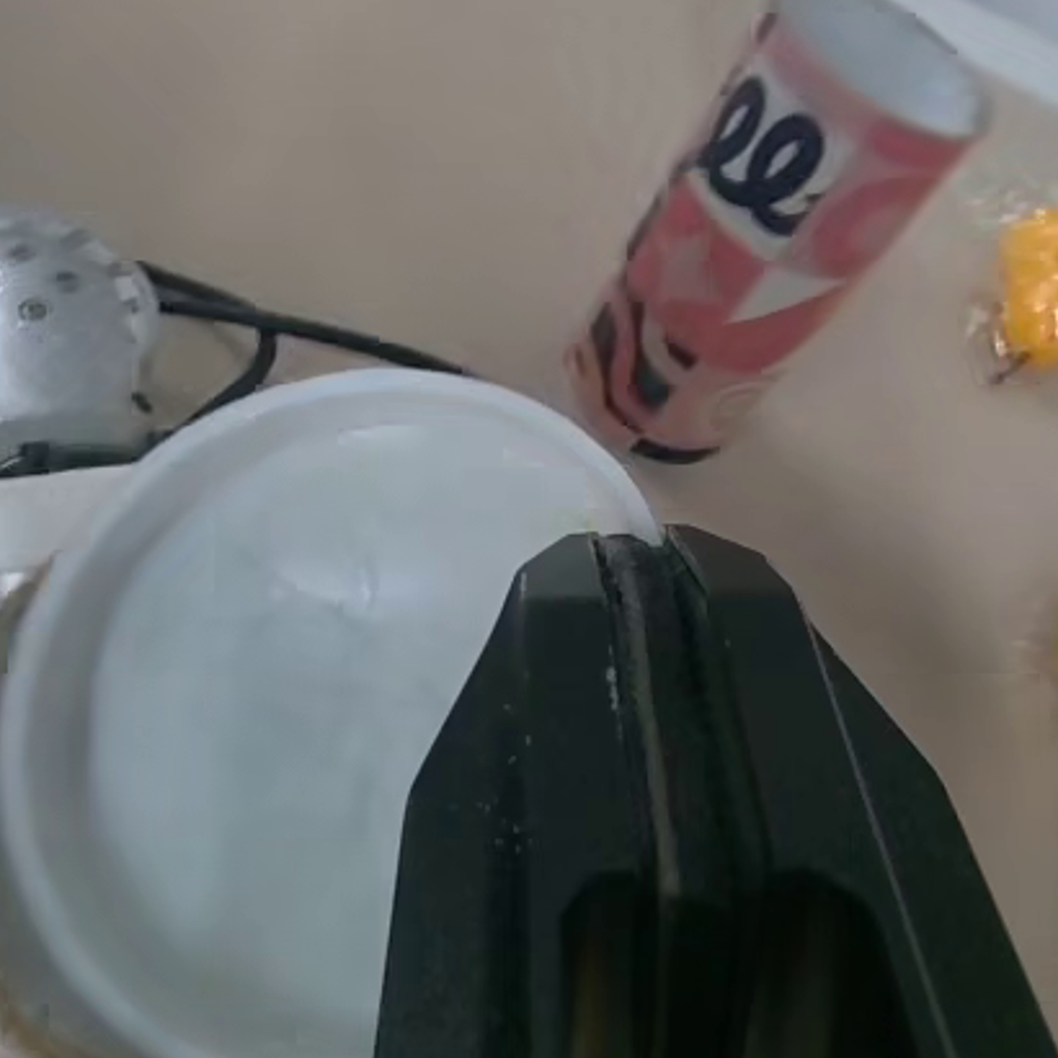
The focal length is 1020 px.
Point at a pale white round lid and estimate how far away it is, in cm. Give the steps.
Pixel: (243, 661)
Opposite edges: (105, 1019), (448, 377)
Apparent size = √((448 - 105)² + (1019 - 377)²) = 728 px
Actual size ≈ 6.7 cm
Depth = focal length × actual size / apparent size = 1020 × 6.7 / 728 = 9.4 cm
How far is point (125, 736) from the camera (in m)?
0.098
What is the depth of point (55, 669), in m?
0.096
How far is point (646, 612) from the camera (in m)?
0.077
